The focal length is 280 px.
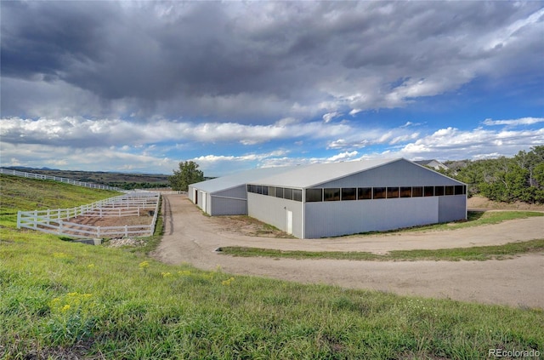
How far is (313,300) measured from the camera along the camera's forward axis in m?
5.00

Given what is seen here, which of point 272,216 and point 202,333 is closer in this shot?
point 202,333

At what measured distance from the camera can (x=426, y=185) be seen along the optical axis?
75.7ft

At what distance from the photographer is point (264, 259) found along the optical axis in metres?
12.5

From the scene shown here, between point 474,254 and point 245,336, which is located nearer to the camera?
point 245,336

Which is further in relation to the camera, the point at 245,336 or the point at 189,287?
the point at 189,287

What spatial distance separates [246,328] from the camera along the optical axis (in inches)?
125

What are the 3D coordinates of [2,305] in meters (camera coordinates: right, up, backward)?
(-3.22, -1.49, -3.36)

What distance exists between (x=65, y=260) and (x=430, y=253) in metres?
14.0

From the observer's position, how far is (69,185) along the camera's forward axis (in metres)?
52.5

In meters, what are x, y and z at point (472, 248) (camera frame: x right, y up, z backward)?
(9.90, -3.40, -13.92)

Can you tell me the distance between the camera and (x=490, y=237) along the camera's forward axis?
16.6 metres

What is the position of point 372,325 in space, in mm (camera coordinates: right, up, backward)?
(1288, -1858, -3600)

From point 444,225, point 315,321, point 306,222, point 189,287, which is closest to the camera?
point 315,321

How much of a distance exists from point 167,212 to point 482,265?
28369 millimetres

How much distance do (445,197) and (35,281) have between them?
27.4 meters

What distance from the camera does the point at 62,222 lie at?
16234 mm

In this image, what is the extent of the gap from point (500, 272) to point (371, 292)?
6.75m

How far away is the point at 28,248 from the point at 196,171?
55.3m

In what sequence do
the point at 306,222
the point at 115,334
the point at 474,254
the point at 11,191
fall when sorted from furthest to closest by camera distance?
the point at 11,191 → the point at 306,222 → the point at 474,254 → the point at 115,334

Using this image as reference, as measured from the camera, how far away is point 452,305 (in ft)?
19.4

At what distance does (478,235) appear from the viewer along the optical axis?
17.5 metres

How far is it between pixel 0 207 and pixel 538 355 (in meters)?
31.6
